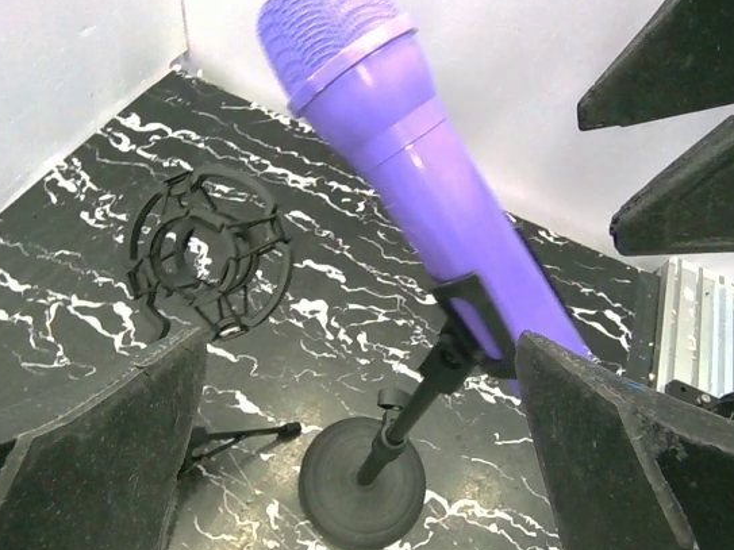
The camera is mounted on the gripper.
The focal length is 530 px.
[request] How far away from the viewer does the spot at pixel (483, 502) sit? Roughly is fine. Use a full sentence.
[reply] Judging by eye, the spot at pixel (483, 502) is 49 centimeters from the camera.
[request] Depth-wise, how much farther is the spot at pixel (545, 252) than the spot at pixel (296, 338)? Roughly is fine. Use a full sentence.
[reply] Along the optical axis, the spot at pixel (545, 252) is offset behind the spot at pixel (296, 338) by 13 centimeters.
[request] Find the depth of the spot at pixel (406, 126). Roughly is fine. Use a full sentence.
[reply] Measured from the camera, the spot at pixel (406, 126) is 17 centimeters away.
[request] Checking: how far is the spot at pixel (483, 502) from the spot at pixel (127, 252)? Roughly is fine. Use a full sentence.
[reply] Measured point to point, the spot at pixel (483, 502) and the spot at pixel (127, 252) are 38 centimeters apart.
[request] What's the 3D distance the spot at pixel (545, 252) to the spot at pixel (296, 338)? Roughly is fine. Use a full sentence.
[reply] The direct distance between the spot at pixel (545, 252) and the spot at pixel (296, 338) works out to 34 centimeters.
